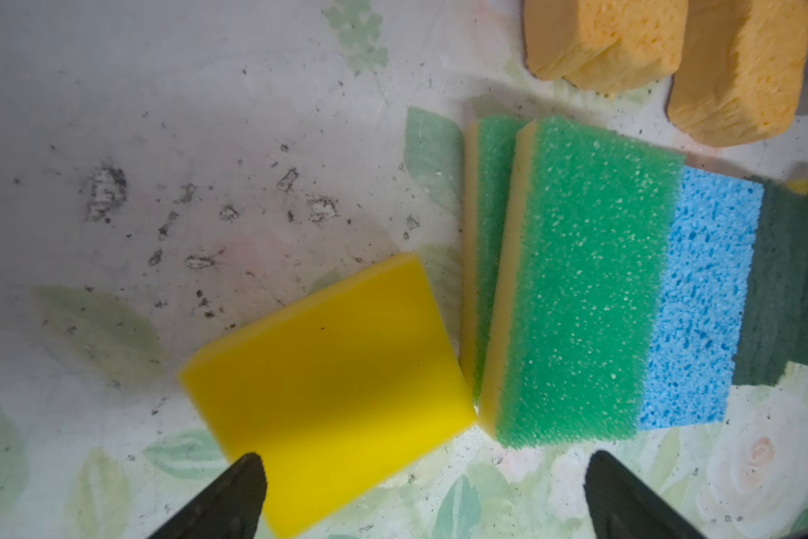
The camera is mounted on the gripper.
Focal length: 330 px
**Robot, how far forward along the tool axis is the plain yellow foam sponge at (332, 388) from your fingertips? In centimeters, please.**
2.9cm more.

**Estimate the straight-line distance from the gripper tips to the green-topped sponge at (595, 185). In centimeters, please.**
roughly 11.1cm

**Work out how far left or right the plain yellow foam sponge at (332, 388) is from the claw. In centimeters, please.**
Should be 3.3cm to the left.

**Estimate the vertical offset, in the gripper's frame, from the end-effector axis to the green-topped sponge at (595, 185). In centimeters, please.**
Move the gripper 6.3cm up.

